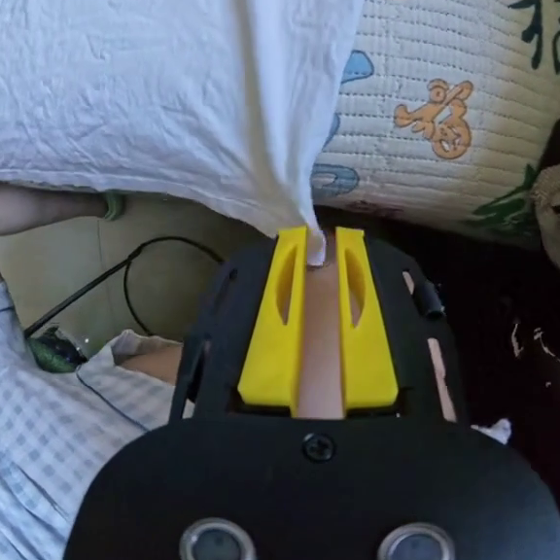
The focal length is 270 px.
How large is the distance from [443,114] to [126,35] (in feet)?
0.713

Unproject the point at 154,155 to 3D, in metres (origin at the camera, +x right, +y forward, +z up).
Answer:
(-0.092, 0.173, 0.084)

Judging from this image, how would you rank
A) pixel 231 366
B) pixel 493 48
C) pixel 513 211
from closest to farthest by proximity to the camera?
pixel 231 366 → pixel 493 48 → pixel 513 211

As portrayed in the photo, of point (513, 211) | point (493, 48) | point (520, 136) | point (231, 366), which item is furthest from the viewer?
point (513, 211)

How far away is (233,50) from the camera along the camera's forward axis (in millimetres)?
126

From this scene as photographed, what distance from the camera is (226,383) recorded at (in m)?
0.068

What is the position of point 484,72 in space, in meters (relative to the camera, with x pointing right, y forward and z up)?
(0.125, 0.107, 0.128)

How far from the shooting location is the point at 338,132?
0.145 m

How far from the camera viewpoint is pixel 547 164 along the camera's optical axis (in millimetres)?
124

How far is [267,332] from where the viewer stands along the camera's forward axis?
0.078m

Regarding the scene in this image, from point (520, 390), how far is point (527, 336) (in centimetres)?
4.6

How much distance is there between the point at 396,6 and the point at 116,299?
3.054 ft

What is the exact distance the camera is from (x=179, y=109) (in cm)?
14.9

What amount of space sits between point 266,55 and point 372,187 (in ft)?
0.369

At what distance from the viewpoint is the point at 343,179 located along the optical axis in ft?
0.577

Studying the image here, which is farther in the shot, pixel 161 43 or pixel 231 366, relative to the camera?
pixel 161 43

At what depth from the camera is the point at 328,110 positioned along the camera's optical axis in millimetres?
135

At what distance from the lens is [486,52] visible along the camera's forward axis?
100 mm

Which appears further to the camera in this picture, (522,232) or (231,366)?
(522,232)

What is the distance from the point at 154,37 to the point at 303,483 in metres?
0.223

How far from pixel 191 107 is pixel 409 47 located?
0.139m

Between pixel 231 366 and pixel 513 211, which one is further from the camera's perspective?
pixel 513 211

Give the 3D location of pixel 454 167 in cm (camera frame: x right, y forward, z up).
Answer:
(11.6, 14.8, 7.3)
